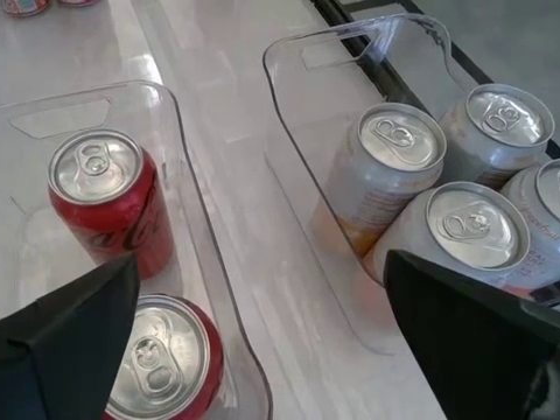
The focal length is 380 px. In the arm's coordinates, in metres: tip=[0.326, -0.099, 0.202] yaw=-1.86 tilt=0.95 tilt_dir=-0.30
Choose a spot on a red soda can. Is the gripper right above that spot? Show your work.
Red soda can: pixel (169, 373)
Going straight down, the gripper lands at: (242, 390)
Offset right in the image ~ -0.037 m
Offset up in the image ~ -0.012 m (measured parallel to the ground, though from here the point appears above the landing spot)
Image right, in the arm's axes = (cos(yaw), sin(yaw)) = (cos(-1.86), sin(-1.86)) = (-0.285, -0.958)
Image up, in the arm's axes = (-sin(yaw), cos(yaw)) = (0.958, -0.285)
Move = offset right * image right + offset up * image up = -0.037 * (-0.285, -0.958) + (-0.012) * (0.958, -0.285) = (-0.001, 0.039) m
Goal = tip + move = (0.326, -0.099) + (-0.001, 0.039) = (0.325, -0.060) m
Distance to move = sqrt((-0.001)**2 + 0.039**2) = 0.039 m
Lined up (within 0.02 m)? 0.039 >= 0.02, so no
